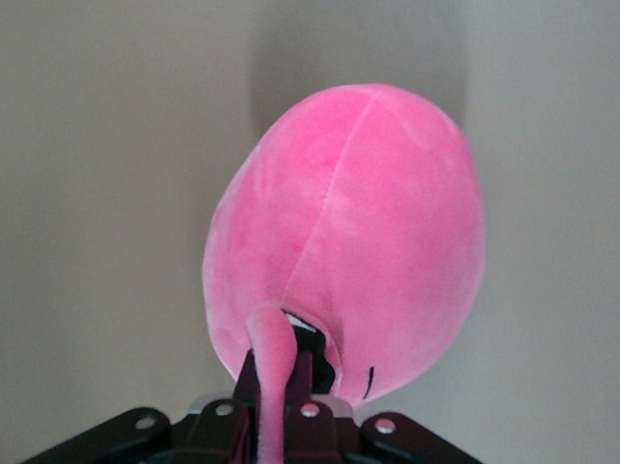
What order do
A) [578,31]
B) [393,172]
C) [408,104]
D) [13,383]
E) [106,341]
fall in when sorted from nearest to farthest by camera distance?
1. [393,172]
2. [408,104]
3. [578,31]
4. [106,341]
5. [13,383]

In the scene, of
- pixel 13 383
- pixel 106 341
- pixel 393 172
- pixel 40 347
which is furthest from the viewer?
pixel 13 383

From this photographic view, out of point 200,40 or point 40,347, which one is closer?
point 200,40

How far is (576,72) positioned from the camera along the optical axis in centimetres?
28.4

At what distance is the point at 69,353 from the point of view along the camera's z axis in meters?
0.496

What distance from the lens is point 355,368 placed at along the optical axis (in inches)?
7.12

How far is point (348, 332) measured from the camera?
0.568 feet

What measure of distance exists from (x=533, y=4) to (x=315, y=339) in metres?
0.255

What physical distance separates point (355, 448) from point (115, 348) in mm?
429

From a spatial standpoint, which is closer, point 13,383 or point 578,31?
point 578,31

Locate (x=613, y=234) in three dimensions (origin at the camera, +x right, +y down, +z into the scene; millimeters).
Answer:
(213, 2, 315)

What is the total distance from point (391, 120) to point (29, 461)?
172mm

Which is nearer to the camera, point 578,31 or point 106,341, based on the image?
point 578,31

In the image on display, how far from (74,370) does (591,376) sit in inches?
20.15

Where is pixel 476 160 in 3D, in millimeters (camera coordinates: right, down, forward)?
(118, -50, 318)

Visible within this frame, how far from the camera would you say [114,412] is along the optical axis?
1.683ft

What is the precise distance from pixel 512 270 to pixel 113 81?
1.150 feet

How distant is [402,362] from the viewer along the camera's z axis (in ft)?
0.637

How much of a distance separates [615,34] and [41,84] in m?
0.434

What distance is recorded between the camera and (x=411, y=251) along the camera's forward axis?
0.606 feet

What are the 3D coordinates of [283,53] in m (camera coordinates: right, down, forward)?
(-0.019, -0.129, 0.323)

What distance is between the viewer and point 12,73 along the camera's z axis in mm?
386

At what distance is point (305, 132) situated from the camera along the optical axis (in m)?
0.194
